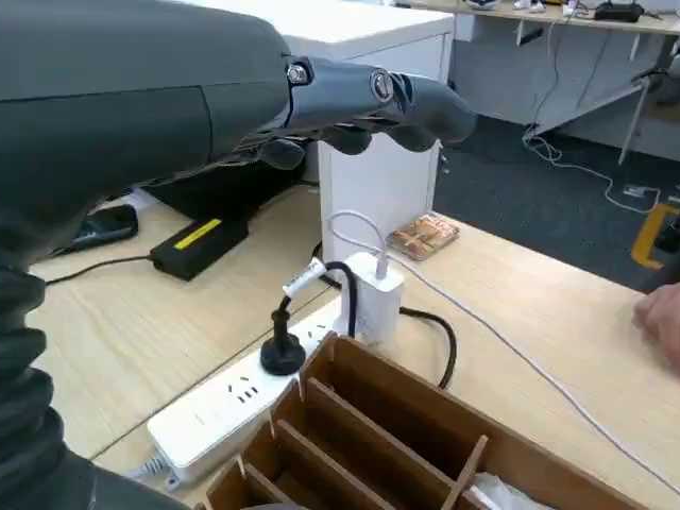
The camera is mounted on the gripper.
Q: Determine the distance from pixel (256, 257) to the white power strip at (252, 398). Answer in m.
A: 0.215 metres.
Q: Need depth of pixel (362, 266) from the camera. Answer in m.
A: 0.369 metres.
